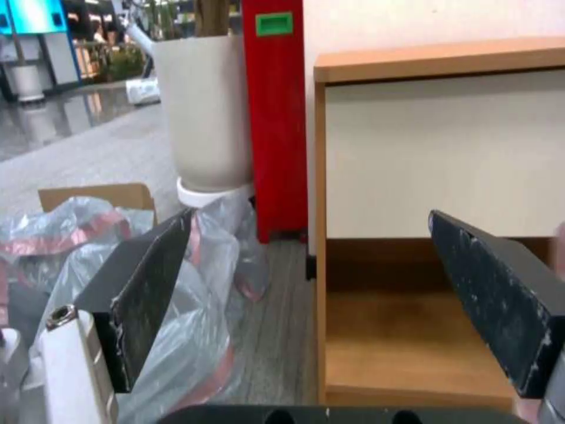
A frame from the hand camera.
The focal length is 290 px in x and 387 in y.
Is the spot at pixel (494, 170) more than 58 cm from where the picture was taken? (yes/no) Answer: No
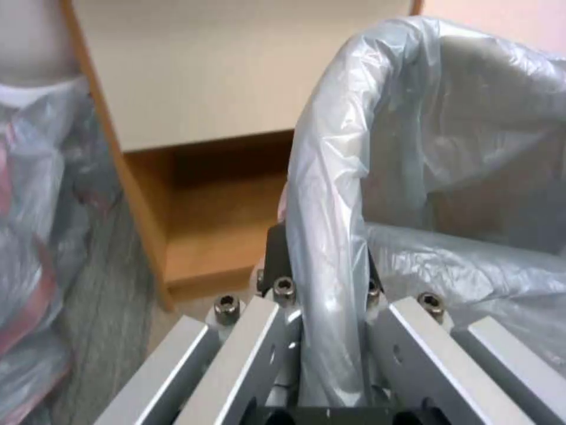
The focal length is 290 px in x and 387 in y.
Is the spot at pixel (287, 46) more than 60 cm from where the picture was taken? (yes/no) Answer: No
